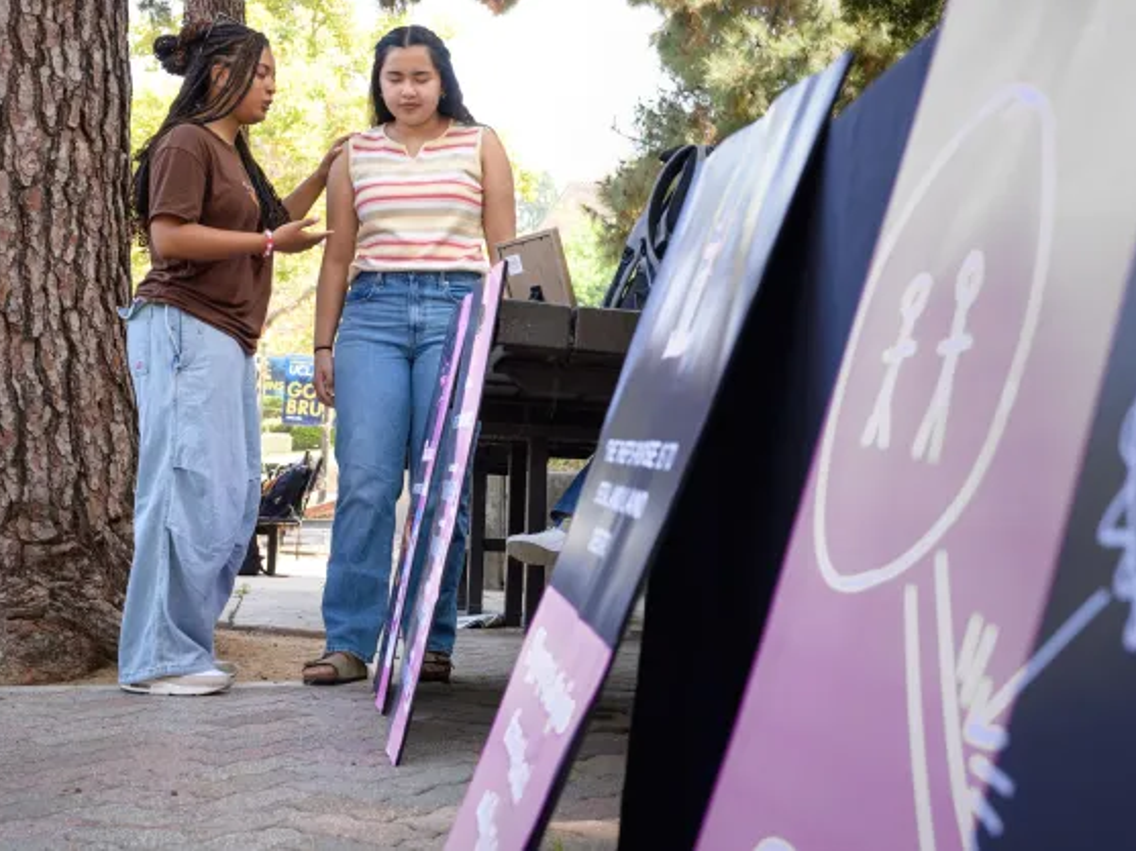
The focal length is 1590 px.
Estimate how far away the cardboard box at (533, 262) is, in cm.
437.9
